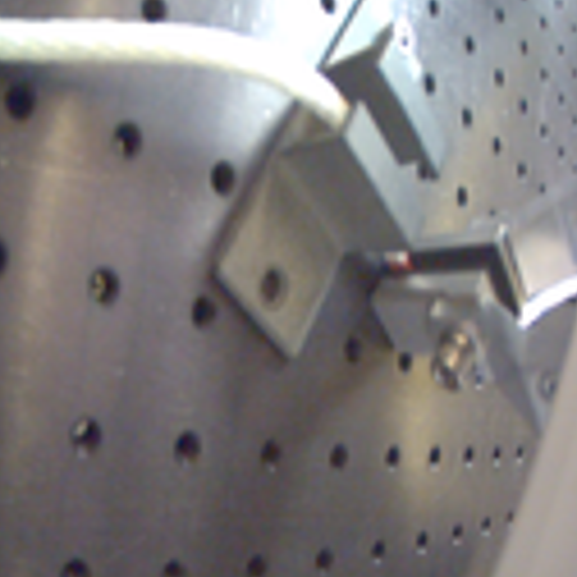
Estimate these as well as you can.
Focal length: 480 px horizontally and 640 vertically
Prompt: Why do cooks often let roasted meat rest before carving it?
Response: Resting helps the meat hold on to its juices when it is cut.

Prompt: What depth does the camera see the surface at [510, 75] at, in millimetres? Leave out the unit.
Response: 201

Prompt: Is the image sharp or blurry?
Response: The image is fairly blurry, with soft edges and little fine detail.

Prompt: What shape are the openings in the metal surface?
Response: Round

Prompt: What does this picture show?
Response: It shows a metal surface covered in rows of holes, with angled grey metal pieces on it and a thick whitish cable near the top.

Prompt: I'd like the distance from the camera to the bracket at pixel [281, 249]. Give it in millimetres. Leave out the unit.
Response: 121

